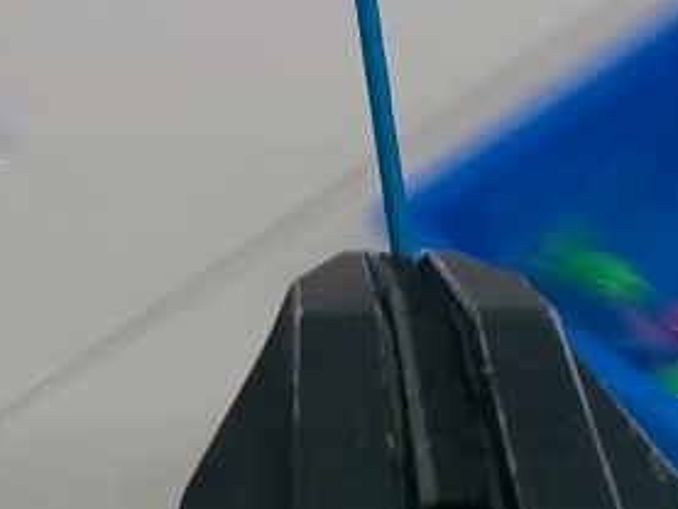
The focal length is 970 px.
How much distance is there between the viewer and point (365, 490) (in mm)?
59

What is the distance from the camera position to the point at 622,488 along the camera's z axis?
6.2 centimetres

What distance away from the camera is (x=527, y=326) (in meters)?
0.07

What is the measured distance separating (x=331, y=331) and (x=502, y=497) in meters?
0.02

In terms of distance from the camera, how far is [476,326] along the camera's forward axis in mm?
72

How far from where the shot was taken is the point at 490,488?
0.06m

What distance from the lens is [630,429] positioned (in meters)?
0.07

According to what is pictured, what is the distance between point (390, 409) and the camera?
6.5 cm

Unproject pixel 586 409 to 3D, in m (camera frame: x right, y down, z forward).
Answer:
(0.017, 0.011, 0.066)

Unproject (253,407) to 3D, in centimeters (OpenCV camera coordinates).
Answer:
(-0.6, 1.1, 6.8)

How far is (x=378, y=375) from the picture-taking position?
67 mm

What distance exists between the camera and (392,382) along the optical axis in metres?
0.07

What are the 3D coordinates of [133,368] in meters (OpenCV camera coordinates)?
(-0.069, 0.038, 0.319)
